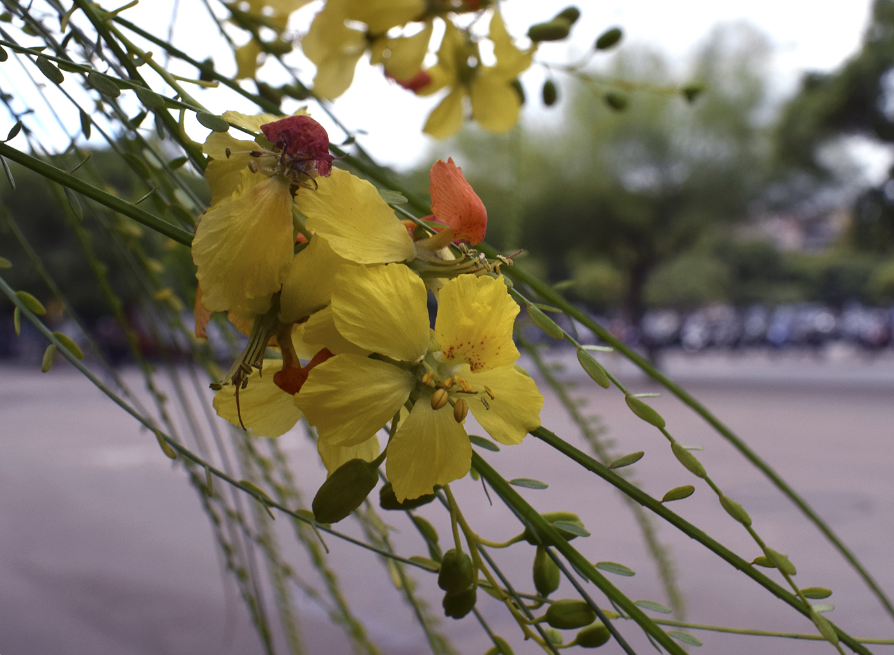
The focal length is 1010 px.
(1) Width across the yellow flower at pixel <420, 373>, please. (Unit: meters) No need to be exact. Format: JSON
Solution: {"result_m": 0.03}
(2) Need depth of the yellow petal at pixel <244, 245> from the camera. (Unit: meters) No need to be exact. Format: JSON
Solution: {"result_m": 0.13}
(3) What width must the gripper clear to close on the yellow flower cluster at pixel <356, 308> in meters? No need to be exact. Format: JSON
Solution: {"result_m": 0.04}
